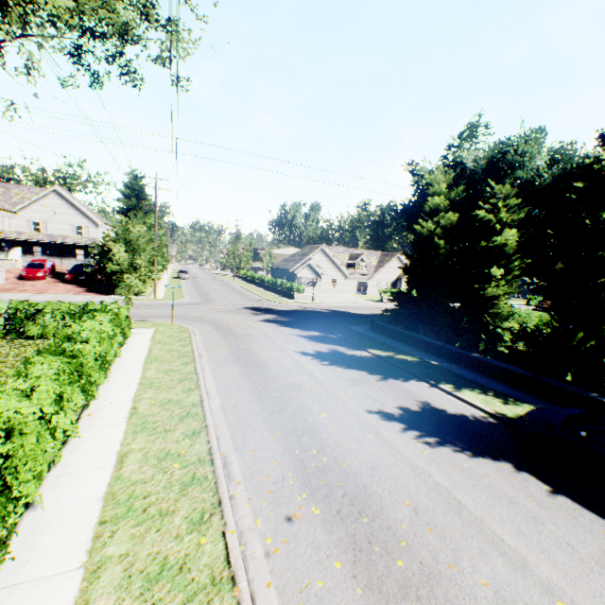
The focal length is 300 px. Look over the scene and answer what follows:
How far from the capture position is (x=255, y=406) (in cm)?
945

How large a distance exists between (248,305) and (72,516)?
24.9m

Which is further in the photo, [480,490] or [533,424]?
[533,424]

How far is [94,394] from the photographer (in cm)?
877

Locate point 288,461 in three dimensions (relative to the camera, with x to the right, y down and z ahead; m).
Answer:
(-0.32, 3.67, 6.97)

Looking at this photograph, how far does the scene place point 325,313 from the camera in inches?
1131

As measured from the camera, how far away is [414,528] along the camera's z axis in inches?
213

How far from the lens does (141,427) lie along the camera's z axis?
768 centimetres

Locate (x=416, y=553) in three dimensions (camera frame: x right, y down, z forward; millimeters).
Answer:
(1856, 4090, 4930)

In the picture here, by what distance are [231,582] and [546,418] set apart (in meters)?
8.33

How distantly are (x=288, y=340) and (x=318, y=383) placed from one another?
20.3 ft

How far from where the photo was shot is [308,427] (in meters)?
8.47

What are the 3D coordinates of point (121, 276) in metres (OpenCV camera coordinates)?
(-10.41, -1.49, 17.39)

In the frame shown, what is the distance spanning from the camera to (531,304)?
179 feet

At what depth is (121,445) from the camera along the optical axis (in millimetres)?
6918

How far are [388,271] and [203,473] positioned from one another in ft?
168

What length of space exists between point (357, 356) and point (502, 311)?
7217 mm

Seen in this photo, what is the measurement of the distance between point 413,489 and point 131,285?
17.3 meters

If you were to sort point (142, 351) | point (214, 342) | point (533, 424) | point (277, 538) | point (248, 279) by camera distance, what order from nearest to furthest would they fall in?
point (277, 538), point (533, 424), point (142, 351), point (214, 342), point (248, 279)

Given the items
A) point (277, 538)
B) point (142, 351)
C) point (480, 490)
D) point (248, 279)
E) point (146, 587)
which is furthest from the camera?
point (248, 279)

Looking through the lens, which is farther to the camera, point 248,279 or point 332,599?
point 248,279

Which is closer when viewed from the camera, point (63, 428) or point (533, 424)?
point (63, 428)

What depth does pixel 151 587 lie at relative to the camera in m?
4.04
